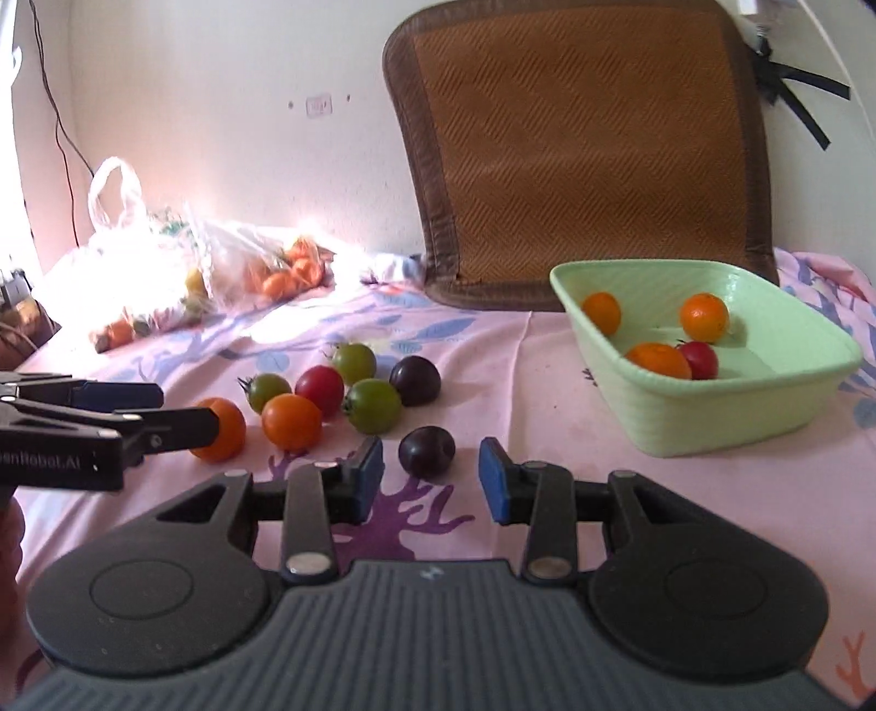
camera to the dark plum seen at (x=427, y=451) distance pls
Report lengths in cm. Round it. 16 centimeters.
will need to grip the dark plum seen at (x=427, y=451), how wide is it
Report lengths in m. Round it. 0.02 meters.
